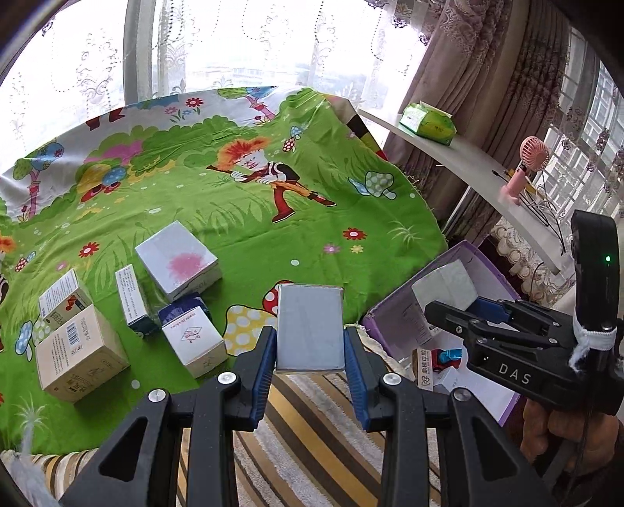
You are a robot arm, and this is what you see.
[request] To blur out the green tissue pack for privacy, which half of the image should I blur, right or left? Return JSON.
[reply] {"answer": "right"}
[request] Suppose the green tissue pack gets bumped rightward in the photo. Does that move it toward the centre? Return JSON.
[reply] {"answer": "no"}
